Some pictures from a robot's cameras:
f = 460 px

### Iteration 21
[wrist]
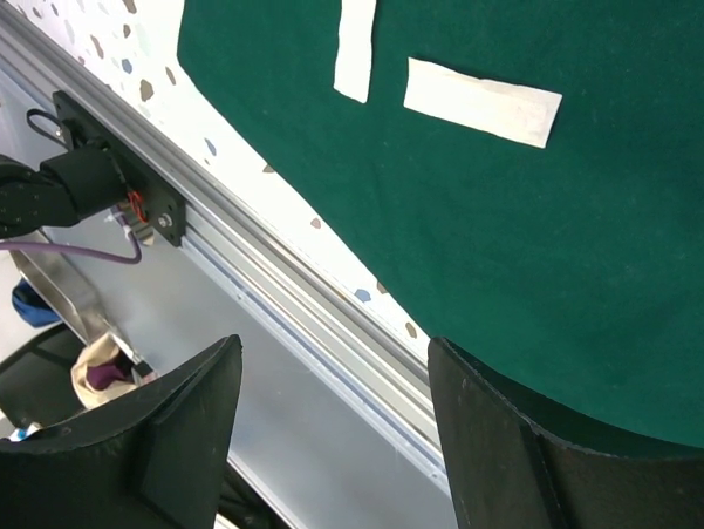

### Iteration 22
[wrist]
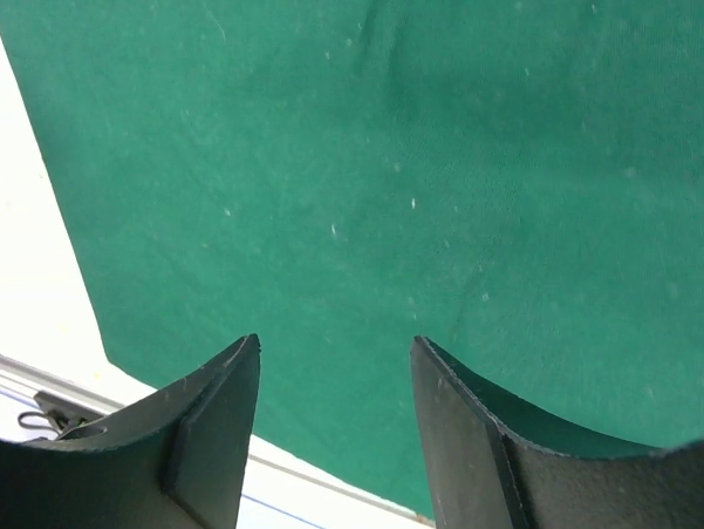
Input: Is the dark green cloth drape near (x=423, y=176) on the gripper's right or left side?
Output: Confirmed: right.
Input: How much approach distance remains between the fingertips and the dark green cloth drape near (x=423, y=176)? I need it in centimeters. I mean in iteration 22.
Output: About 8.9 cm along the axis.
